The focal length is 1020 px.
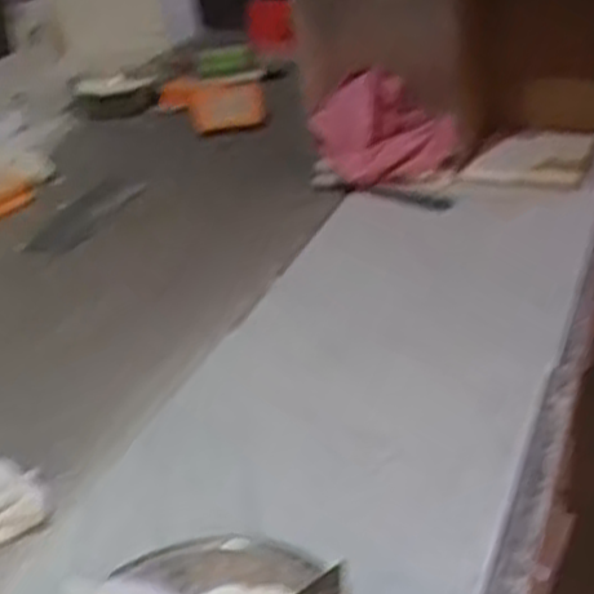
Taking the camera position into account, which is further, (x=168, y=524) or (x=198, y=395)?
(x=198, y=395)

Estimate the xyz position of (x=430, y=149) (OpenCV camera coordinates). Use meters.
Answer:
(0.161, -0.177, 1.229)

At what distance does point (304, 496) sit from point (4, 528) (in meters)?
0.211

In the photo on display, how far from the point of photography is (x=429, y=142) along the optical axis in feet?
4.072

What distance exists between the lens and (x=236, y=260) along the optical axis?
1.177 meters

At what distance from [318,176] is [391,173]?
0.113m

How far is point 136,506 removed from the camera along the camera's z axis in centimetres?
75.2

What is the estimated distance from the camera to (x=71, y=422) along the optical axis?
2.842 ft

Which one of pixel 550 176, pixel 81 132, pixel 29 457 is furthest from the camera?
pixel 81 132

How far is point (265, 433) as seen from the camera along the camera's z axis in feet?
2.854

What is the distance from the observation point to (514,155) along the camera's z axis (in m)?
1.236

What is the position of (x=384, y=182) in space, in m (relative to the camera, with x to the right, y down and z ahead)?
(0.107, -0.139, 1.249)

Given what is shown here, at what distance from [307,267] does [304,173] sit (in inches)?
10.68

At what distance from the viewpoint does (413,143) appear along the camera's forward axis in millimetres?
1247

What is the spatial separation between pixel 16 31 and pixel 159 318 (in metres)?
1.116

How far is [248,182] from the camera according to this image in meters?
1.382

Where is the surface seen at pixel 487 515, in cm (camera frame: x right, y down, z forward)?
(13.5, 15.5, 71.1)

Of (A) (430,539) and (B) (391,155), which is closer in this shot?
(A) (430,539)

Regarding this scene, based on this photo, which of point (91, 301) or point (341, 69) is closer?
point (91, 301)

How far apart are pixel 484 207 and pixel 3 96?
1203 millimetres

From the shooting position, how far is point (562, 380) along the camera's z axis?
2.875 feet

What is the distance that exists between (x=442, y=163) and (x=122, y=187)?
1.335 ft

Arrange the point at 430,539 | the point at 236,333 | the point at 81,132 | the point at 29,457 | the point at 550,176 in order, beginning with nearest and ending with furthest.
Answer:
the point at 430,539 < the point at 29,457 < the point at 236,333 < the point at 550,176 < the point at 81,132
